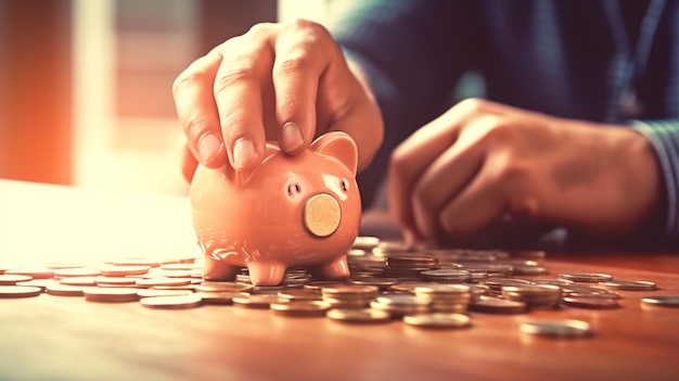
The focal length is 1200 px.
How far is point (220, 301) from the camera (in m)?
0.52
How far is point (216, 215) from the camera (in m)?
0.58
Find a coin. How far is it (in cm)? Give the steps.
Position in the image: (437, 320)
Endpoints: (404, 319), (469, 320)
Size in pixels = sqrt((469 - 404)^2 + (320 - 319)^2) = 65 px
Actual size: about 2.6 cm
Distance from the camera = focal length * actual size / size in pixels = 1200 * 2.6 / 65 = 48.0 cm
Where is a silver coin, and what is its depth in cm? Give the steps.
Position in the image: (556, 328)
Endpoints: (520, 328), (590, 329)
Size in pixels = sqrt((590 - 520)^2 + (329 - 328)^2) = 70 px
Actual size: about 2.7 cm
Distance from the camera = focal length * actual size / size in pixels = 1200 * 2.7 / 70 = 46.3 cm
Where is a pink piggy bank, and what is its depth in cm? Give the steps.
Position in the image: (279, 213)
Endpoints: (199, 241), (357, 187)
Size in pixels = sqrt((357 - 199)^2 + (241 - 187)^2) = 167 px
Actual size: about 8.0 cm
Distance from the camera = focal length * actual size / size in pixels = 1200 * 8.0 / 167 = 57.5 cm
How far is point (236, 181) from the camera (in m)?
0.58
